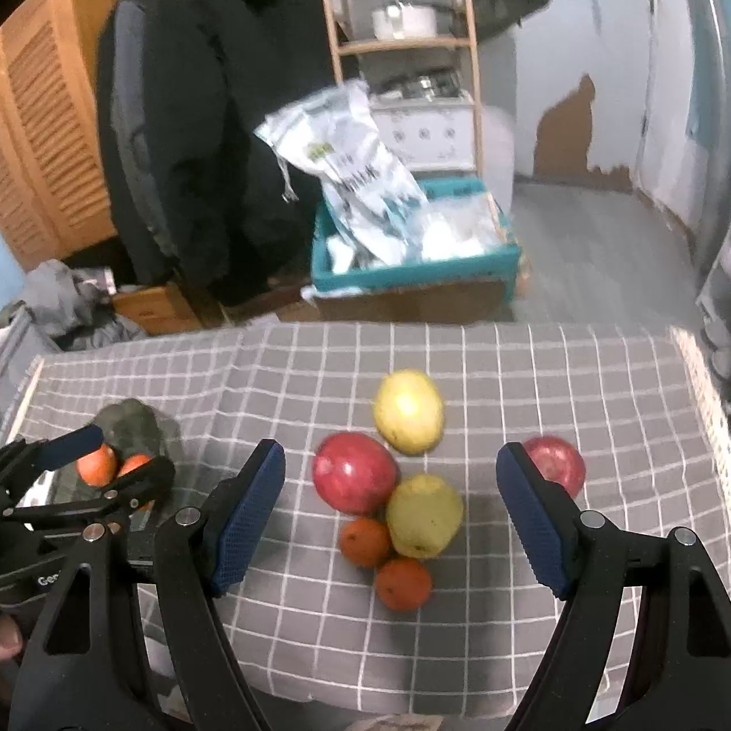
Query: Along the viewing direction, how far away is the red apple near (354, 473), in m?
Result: about 0.27 m
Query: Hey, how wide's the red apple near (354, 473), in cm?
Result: about 7 cm
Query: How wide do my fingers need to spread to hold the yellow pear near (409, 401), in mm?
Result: about 64 mm
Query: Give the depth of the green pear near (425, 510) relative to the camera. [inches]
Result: about 10 in
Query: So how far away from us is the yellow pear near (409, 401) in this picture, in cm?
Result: about 31 cm
